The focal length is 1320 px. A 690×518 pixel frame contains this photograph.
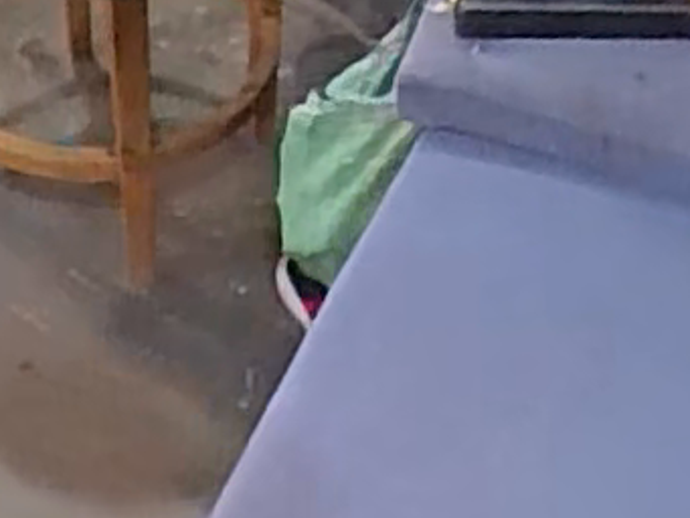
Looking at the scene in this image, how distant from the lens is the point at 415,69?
2.595ft

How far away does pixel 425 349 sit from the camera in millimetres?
699

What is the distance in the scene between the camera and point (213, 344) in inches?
63.04

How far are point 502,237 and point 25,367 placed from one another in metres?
0.981

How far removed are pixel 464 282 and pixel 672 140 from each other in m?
0.159

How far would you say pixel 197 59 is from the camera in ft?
6.726

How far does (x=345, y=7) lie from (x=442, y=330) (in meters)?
0.548

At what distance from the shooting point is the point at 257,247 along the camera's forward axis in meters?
1.655

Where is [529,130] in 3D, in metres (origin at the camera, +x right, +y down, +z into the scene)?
(0.109, -0.076, 0.778)

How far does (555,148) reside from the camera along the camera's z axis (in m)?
0.775

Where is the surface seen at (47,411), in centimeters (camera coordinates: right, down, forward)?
(-34.6, 17.6, 156.5)

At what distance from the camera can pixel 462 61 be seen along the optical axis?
79.4cm

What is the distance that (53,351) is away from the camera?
5.269 feet

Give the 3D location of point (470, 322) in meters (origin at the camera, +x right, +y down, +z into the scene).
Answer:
(0.067, 0.033, 0.707)

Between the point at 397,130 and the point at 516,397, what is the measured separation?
33.7 centimetres

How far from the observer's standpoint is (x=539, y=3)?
2.635ft
